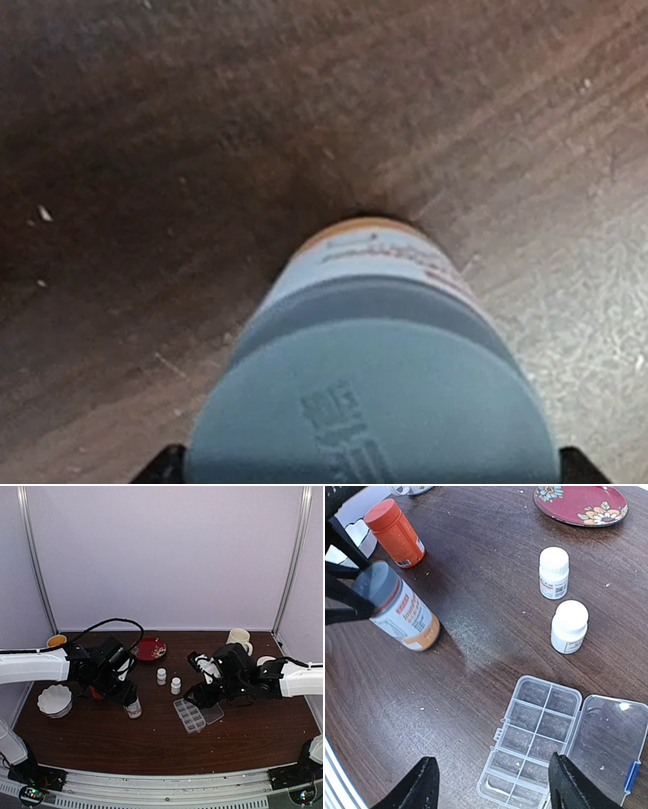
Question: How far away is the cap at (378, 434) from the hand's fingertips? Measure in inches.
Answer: 0.9 inches

